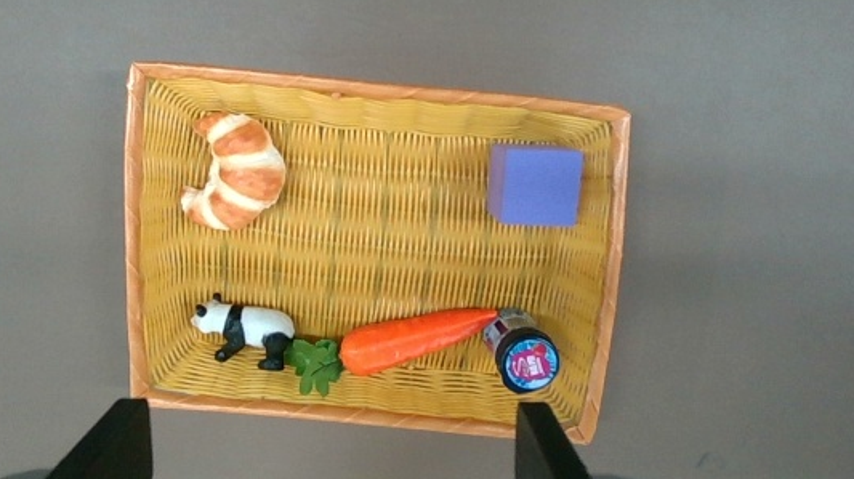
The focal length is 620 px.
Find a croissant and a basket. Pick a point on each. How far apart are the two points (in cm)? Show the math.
Croissant: at (247, 165), depth ≈ 49.8 cm
Basket: at (378, 229), depth ≈ 55.7 cm
Offset in the image plane ≈ 11.9 cm
Depth offset = 55.7 - 49.8 = 5.9 cm
Straight-line distance = √(offset in the image plane² + depth offset²) = √(11.9² + 5.9²) = 13.3 cm
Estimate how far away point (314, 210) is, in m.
0.554
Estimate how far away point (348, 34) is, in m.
0.537
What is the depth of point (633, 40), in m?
0.538
